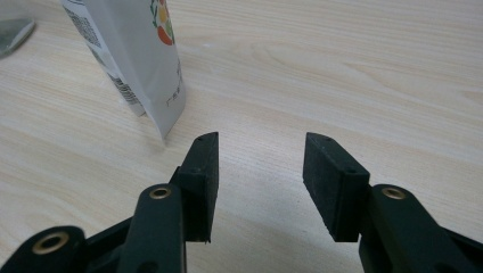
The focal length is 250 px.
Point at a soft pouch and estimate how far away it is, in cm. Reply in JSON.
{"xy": [133, 51], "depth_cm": 11.5}
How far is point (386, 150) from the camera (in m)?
0.157
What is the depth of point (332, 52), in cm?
21.4
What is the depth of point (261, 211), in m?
0.138
